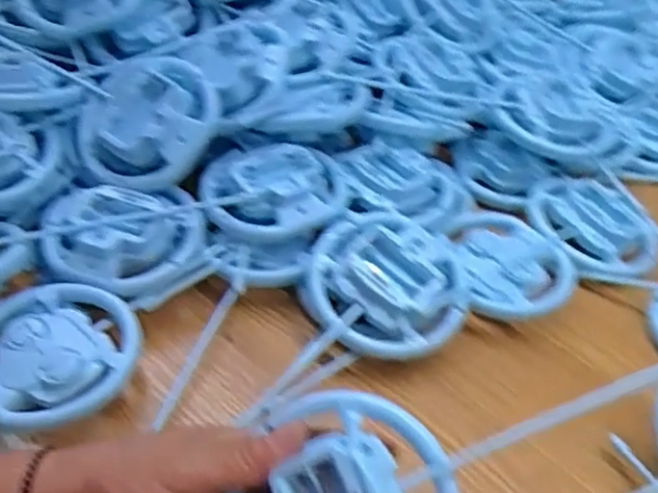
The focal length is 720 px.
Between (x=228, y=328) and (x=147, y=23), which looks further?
(x=147, y=23)

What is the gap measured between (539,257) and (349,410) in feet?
0.84

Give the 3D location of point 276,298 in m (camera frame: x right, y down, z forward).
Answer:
(-0.038, 0.037, 0.510)

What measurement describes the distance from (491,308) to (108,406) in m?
0.25

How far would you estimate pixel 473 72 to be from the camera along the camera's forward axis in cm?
64.8

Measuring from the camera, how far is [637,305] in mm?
523

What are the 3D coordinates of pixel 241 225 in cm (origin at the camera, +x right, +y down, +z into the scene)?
(-6.2, -1.5, 51.2)

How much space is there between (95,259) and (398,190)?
22.0cm

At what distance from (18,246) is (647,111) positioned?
0.58m

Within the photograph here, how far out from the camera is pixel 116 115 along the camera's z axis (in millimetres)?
528

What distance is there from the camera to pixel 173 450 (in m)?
0.32

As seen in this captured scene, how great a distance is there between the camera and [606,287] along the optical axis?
1.731 ft

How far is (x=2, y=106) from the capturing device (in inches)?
20.81

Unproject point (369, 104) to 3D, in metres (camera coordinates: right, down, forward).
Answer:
(0.032, -0.113, 0.573)

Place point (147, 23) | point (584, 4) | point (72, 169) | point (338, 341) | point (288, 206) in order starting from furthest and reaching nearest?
point (584, 4) > point (147, 23) > point (72, 169) > point (288, 206) > point (338, 341)

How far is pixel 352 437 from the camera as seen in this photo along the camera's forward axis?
0.32 metres

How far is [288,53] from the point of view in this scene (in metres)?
0.59

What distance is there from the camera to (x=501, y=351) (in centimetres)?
49.4

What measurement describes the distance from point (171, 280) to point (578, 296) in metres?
0.29

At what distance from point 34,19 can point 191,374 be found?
0.34 m

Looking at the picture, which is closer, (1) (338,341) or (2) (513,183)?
(1) (338,341)

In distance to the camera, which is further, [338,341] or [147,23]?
[147,23]

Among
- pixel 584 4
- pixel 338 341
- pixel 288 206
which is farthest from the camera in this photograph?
pixel 584 4
